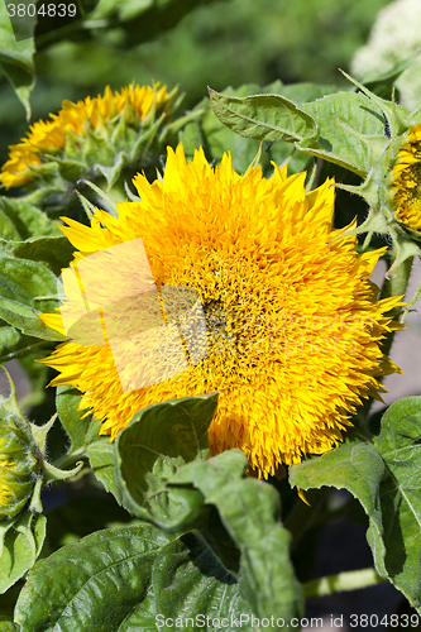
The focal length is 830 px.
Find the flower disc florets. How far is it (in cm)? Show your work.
Pixel: (239, 312)
Endpoints: (62, 229), (393, 370)
Size in the image = √((393 - 62)² + (370 - 229)²) = 360 px
True size ≈ 15.3 cm
Distance = focal length · true size / size in the image = 830 · 15.3 / 360 = 35.3 cm
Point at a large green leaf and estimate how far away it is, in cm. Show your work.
Pixel: (314, 121)
Endpoints: (213, 106), (400, 132)
Size in the image = √((400 - 213)² + (132 - 106)²) = 189 px
True size ≈ 8.3 cm
Distance = focal length · true size / size in the image = 830 · 8.3 / 189 = 36.4 cm
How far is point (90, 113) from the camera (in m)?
0.432
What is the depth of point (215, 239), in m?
0.349
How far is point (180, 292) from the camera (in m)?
0.357
